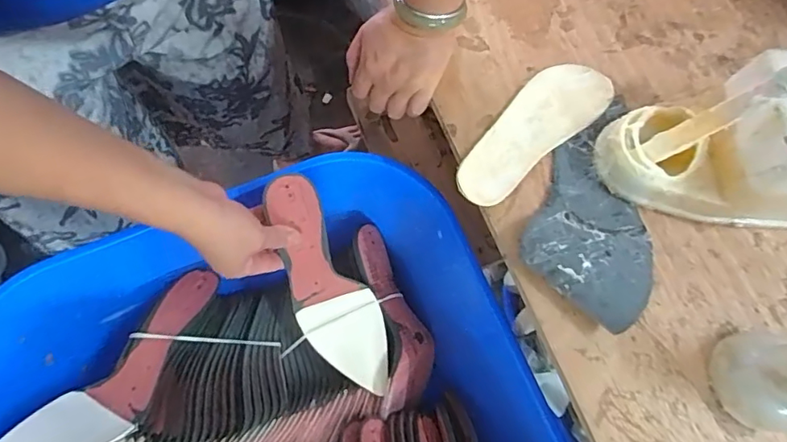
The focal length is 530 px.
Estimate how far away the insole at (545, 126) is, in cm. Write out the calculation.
Opposite edges: (459, 191), (597, 70)
True size ≈ 17.1 cm
Size in the image = √((597 - 459)² + (191 - 70)²) = 184 px
Distance = focal length · true size / size in the image = 530 · 17.1 / 184 = 49.3 cm
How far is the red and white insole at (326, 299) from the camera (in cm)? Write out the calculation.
Opposite edges: (279, 177), (382, 395)
True size ≈ 25.4 cm
Size in the image = √((382 - 279)² + (395 - 177)²) = 241 px
Distance = focal length · true size / size in the image = 530 · 25.4 / 241 = 55.9 cm
